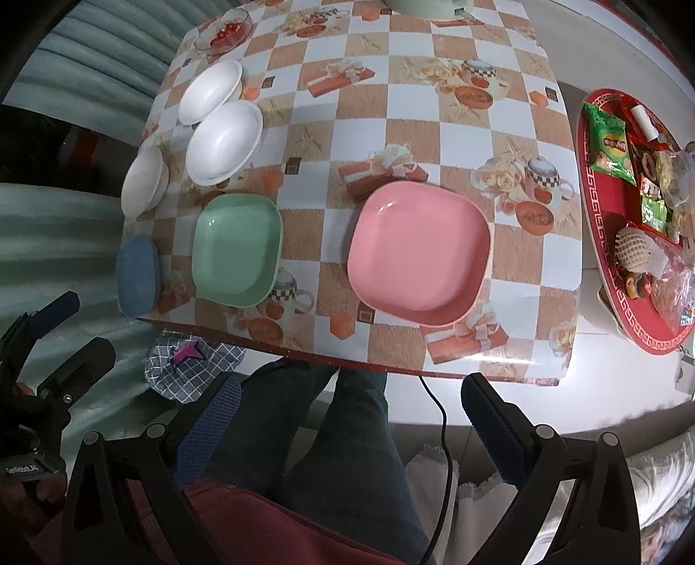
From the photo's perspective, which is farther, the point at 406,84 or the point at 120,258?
the point at 120,258

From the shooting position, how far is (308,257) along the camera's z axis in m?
0.30

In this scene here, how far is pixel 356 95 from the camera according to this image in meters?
0.26

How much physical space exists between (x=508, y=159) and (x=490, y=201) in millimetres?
59

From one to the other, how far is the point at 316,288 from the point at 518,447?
0.873 ft

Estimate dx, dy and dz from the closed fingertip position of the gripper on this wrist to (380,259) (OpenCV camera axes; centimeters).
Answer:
(3.2, -7.4, 14.7)

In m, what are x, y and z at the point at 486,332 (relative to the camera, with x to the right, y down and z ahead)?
(0.146, 0.039, 0.253)

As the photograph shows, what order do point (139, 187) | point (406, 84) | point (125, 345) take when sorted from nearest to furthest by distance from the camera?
1. point (406, 84)
2. point (139, 187)
3. point (125, 345)

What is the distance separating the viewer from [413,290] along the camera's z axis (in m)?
0.27

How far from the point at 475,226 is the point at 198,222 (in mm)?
344

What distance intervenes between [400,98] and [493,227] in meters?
0.19

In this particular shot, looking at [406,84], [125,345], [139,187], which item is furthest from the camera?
[125,345]

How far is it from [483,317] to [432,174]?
0.16 metres

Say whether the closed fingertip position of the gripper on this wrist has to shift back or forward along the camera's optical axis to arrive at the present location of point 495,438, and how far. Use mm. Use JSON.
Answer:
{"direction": "back", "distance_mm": 59}

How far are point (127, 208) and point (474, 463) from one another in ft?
4.41

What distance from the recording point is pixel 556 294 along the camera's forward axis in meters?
0.23

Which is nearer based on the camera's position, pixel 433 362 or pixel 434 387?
pixel 433 362

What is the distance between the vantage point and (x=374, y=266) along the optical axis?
10.93 inches

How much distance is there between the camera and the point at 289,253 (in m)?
0.31

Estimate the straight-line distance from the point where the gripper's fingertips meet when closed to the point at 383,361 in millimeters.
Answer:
169

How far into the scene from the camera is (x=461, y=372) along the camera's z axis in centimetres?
26.4

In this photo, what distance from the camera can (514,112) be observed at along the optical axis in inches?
8.47

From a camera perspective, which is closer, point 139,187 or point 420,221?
point 420,221

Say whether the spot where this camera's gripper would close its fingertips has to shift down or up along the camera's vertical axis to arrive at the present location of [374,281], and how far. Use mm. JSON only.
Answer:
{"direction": "up", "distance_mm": 51}

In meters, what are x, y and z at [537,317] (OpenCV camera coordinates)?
(0.204, 0.024, 0.235)

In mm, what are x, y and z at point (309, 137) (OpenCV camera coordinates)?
(-47, -194, 285)

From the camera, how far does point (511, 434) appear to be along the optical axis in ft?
0.20
